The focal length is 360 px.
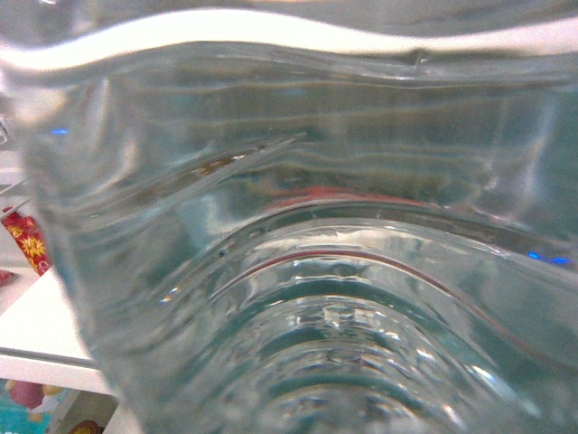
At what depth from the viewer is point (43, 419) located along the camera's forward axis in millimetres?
524

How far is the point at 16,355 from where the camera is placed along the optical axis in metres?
0.37

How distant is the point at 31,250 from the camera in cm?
77.7
